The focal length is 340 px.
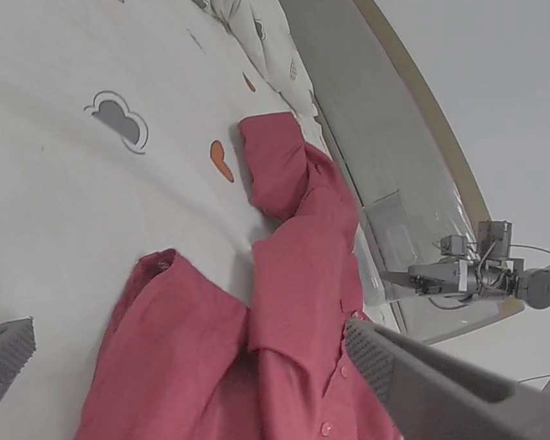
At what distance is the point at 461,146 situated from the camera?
3.707 feet

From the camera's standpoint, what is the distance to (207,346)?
176 millimetres

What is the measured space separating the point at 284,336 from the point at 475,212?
1.10 metres

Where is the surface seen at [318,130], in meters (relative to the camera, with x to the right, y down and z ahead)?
(0.154, -0.293, 1.119)

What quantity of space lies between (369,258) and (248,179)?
48.6 cm

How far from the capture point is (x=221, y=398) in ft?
0.57

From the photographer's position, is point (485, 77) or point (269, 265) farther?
point (485, 77)

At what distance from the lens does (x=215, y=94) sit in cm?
35.4

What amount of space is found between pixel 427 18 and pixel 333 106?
0.54 metres

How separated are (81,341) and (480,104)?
1.37 m

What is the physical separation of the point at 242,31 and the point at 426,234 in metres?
0.88

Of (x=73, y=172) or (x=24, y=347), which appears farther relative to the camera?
(x=73, y=172)

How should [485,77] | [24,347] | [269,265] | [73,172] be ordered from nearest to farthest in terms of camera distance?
[24,347]
[73,172]
[269,265]
[485,77]

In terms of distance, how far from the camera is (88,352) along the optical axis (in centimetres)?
11.7

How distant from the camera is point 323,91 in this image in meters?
1.19

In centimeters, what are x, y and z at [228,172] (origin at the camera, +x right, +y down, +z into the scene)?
(-4.3, -4.5, 31.5)

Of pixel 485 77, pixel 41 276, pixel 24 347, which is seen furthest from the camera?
pixel 485 77

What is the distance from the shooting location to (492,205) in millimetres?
1111

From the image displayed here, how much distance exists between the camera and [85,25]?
17.7cm

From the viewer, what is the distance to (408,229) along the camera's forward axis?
732 mm

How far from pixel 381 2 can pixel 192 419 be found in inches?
58.74

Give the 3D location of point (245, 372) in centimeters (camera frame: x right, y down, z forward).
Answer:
(-1.5, 9.2, 19.8)

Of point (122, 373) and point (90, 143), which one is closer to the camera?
point (122, 373)
